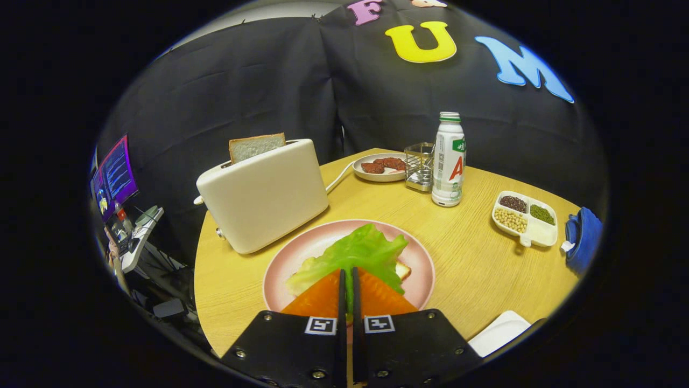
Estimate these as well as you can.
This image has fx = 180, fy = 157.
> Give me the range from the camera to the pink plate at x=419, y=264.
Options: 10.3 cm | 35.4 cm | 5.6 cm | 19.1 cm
19.1 cm
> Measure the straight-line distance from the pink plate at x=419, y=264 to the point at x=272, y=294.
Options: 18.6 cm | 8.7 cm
18.6 cm
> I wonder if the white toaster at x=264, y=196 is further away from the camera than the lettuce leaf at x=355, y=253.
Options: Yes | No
Yes
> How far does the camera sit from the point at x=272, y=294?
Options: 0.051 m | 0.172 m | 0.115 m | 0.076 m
0.172 m
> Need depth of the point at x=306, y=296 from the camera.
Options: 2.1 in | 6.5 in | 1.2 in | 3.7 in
3.7 in
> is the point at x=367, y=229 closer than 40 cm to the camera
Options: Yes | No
Yes
